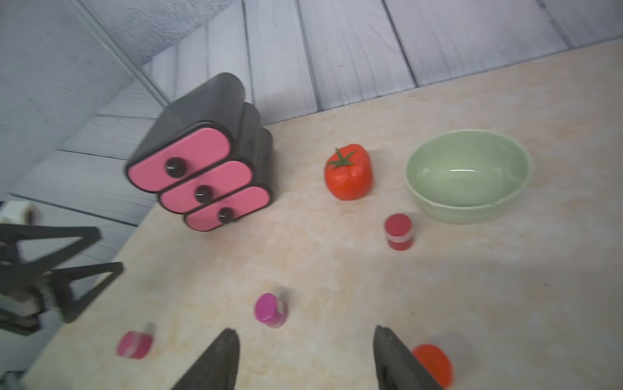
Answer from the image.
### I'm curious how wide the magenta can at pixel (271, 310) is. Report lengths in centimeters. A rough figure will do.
4 cm.

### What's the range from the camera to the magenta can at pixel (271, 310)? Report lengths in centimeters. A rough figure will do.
26 cm.

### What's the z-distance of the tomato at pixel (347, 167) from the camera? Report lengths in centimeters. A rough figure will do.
31 cm.

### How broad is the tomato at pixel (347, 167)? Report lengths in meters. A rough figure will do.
0.07 m.

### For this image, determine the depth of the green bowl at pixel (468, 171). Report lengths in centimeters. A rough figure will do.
27 cm.

